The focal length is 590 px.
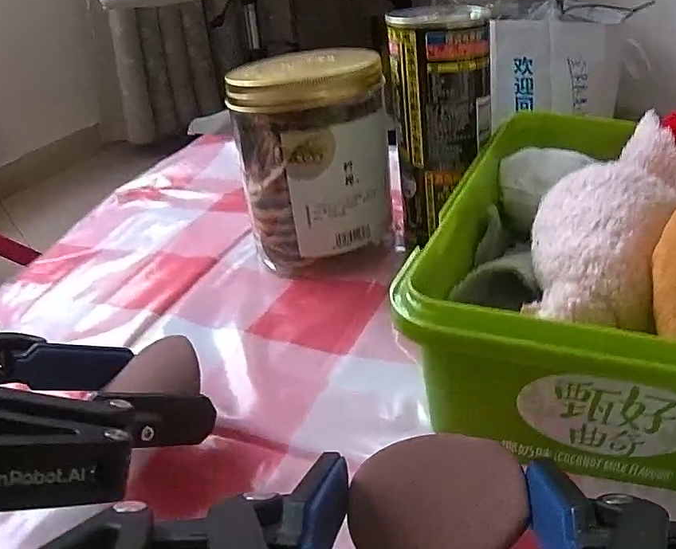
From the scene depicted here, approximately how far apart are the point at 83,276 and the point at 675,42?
1.214 meters

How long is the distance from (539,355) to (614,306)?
0.149 feet

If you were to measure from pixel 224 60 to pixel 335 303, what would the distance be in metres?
1.460

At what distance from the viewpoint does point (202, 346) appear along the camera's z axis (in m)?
0.285

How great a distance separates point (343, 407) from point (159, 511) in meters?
0.085

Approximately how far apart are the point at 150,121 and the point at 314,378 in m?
1.446

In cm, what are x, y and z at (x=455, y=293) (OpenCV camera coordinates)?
(4.3, 0.7, 21.3)

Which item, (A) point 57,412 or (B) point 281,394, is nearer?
(A) point 57,412

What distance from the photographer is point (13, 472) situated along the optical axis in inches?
4.91

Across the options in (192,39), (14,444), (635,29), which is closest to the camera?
(14,444)

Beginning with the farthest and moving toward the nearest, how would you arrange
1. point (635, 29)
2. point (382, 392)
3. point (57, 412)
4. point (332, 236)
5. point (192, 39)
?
point (192, 39), point (635, 29), point (332, 236), point (382, 392), point (57, 412)

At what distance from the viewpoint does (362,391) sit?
0.242 metres

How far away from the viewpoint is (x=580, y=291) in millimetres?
184

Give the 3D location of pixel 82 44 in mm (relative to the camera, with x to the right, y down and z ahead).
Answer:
(-742, -656, 1492)

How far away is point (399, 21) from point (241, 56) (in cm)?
144.8

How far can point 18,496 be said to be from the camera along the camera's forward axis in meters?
0.126

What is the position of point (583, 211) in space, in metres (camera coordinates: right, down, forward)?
(0.085, -0.023, 0.196)

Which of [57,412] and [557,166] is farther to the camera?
[557,166]

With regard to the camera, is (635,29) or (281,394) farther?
(635,29)

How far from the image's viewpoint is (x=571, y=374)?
0.163 metres

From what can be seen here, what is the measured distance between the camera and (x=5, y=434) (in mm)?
134

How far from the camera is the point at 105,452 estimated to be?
143 millimetres

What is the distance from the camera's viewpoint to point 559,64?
0.960 metres
